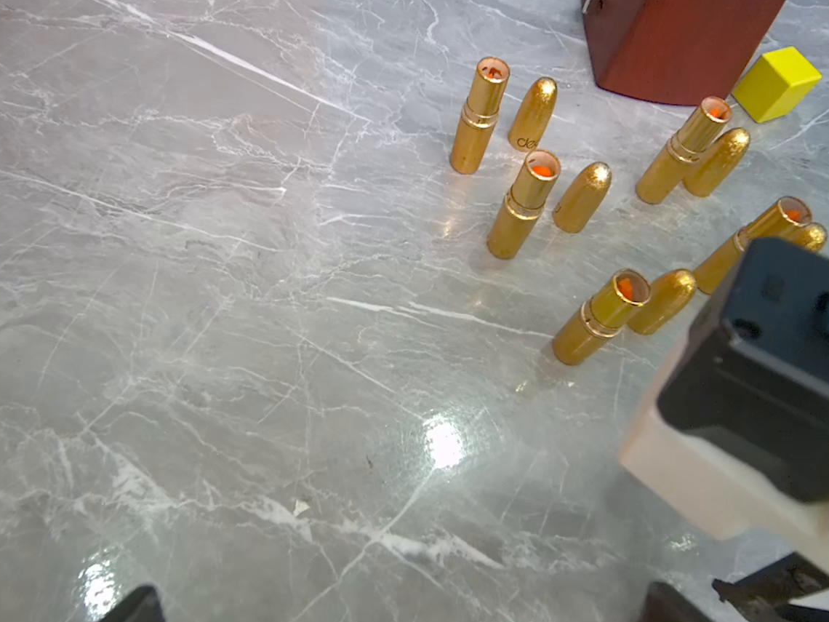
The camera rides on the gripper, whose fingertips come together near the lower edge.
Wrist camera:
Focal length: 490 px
what in-plane offset gets the end effector aligned with the gold lipstick @ (490,76) in the wrist cam view
Use cm. Digits only. Positive means left and down.
=> [-4.2, -8.5]
what in-plane offset gets the end effector aligned with the wooden metronome in the wrist cam view
Use cm. Digits only. Use signs: + is left and down.
=> [-15.9, -11.8]
what in-plane offset gets the end effector aligned with the yellow cube in the wrist cam view
Use cm. Digits only. Positive means left and down.
=> [-24.1, -8.4]
what in-plane offset gets the end effector aligned with the bullet-shaped gold cap @ (582,198) in the wrist cam view
Use cm. Digits only. Use signs: + is left and down.
=> [-9.3, -3.1]
How far does the arm still need to advance before the fingertips are even with the yellow cube? Use cm. Digits only.
=> 28.6
